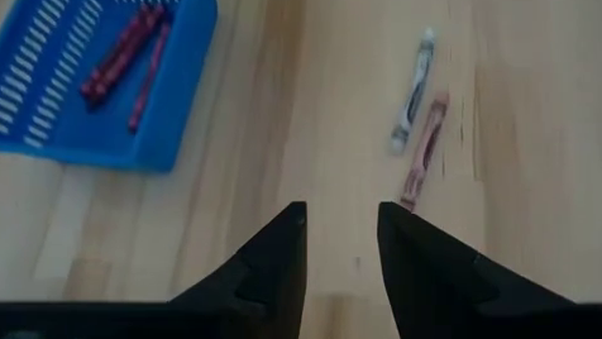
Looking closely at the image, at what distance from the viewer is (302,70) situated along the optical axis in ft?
0.86

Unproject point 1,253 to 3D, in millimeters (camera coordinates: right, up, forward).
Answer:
(-182, -51, 255)

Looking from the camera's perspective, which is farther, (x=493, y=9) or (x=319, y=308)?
(x=493, y=9)

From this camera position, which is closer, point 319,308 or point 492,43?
point 319,308

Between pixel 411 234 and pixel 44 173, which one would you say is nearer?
pixel 411 234

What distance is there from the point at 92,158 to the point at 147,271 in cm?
7.4

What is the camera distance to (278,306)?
61 mm

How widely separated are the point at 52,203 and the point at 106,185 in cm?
3.7

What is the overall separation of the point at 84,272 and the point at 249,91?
5.71 inches

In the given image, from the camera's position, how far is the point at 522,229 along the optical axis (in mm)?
208

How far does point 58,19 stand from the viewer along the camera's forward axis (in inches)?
10.57

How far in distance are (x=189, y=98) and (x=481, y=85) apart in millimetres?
179

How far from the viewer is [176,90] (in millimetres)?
237

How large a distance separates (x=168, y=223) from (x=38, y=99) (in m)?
0.12

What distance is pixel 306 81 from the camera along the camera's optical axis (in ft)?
0.85

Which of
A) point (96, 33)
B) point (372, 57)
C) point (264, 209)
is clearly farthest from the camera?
point (96, 33)

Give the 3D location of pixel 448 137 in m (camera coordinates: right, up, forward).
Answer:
(0.084, 0.019, 0.231)

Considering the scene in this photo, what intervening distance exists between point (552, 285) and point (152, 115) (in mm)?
214

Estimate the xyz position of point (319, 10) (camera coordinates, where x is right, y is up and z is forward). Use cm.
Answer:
(1.3, 10.9, 27.7)

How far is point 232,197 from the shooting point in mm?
241

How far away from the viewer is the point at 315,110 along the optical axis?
0.25 metres

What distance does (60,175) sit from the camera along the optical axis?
0.27 metres

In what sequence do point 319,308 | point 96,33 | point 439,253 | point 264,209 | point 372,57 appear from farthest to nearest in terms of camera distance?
point 96,33 → point 372,57 → point 264,209 → point 319,308 → point 439,253
